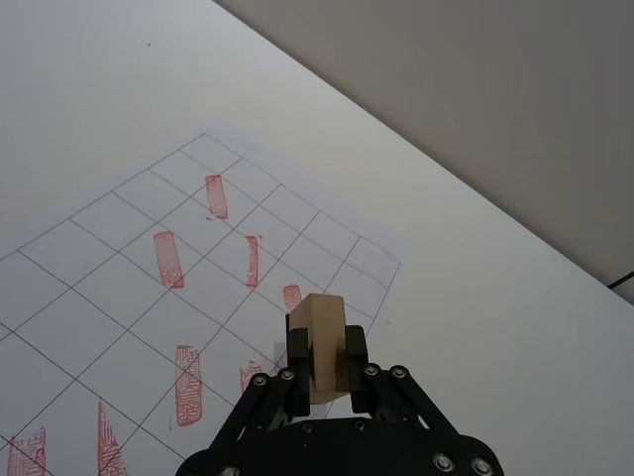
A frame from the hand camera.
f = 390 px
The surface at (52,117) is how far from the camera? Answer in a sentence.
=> The depth is 27.4 centimetres.
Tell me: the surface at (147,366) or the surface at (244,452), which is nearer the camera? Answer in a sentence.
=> That's the surface at (244,452).
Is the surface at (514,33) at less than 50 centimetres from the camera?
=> yep
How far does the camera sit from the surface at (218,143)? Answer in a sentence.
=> I'd say 31.2 centimetres.
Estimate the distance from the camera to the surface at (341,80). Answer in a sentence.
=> Its depth is about 42.9 centimetres.
